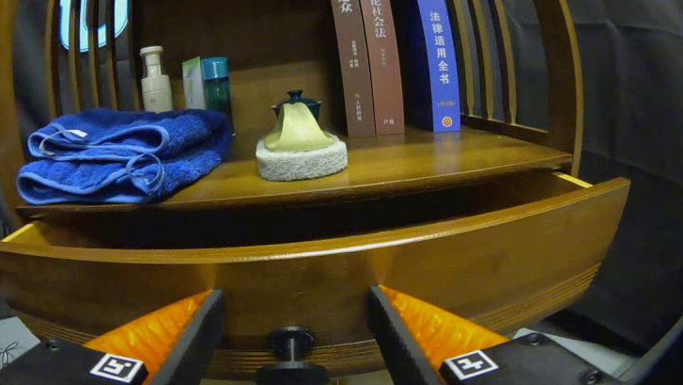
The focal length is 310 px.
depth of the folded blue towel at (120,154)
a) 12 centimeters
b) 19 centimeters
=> b
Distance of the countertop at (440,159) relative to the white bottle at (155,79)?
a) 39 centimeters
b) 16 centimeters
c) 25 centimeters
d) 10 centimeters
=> a
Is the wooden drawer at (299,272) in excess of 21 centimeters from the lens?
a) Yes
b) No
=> b
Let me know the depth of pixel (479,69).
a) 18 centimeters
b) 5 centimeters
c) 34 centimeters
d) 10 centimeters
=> c
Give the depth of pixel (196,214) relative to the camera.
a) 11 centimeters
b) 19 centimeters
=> b
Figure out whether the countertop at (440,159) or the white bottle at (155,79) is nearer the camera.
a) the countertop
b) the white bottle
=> a
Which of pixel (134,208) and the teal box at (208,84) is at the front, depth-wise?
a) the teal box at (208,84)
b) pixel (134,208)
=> b
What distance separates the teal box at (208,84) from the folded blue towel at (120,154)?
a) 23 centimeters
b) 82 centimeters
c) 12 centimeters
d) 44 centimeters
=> a
